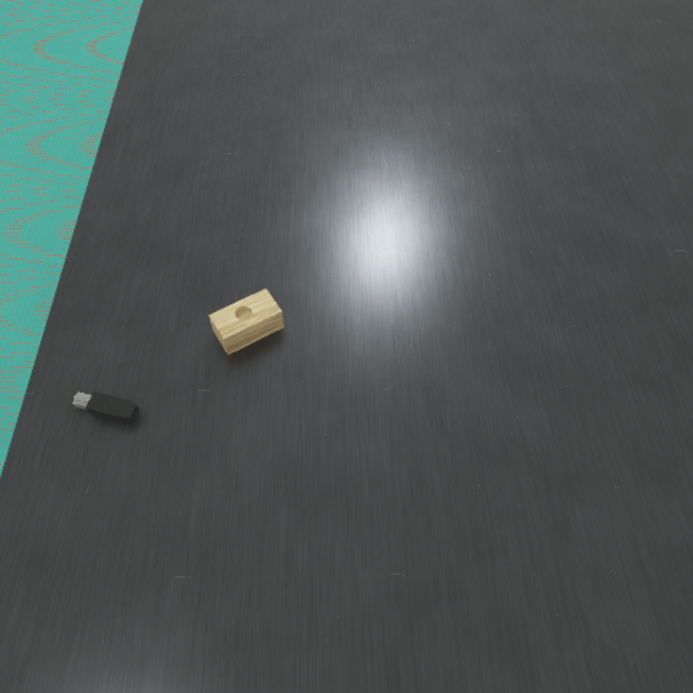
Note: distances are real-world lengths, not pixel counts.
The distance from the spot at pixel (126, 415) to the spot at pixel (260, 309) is 15.1 centimetres.
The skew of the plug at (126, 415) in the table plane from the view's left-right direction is 14°.
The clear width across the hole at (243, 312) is 1.6 centimetres.
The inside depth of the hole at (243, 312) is 0.6 centimetres.
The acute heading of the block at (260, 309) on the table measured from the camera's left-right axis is 32°.
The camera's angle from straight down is 33°.
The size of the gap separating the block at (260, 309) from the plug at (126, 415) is 9.3 centimetres.
